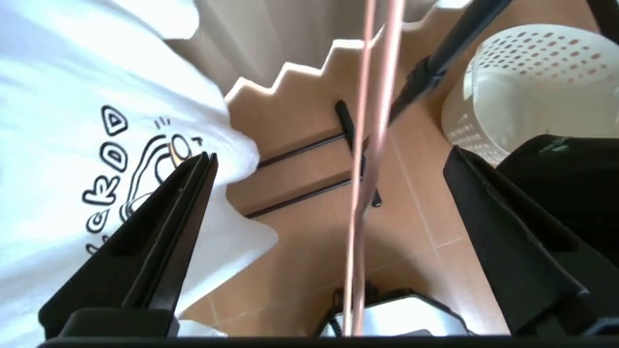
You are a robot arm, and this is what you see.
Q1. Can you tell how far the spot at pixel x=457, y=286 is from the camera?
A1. Approx. 1097 millimetres.

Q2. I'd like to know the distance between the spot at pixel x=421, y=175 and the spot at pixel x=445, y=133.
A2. Approx. 167 millimetres.

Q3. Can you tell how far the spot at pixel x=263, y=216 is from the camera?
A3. Approx. 1156 millimetres.

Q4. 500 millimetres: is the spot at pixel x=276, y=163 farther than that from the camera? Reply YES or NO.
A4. YES.

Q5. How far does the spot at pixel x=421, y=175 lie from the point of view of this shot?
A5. Approx. 1138 millimetres.

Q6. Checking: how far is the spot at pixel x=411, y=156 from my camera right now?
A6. Approx. 1144 millimetres.

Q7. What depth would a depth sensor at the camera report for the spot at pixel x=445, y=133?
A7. Approx. 1111 millimetres.

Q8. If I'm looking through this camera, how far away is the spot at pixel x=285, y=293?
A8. Approx. 1126 millimetres.

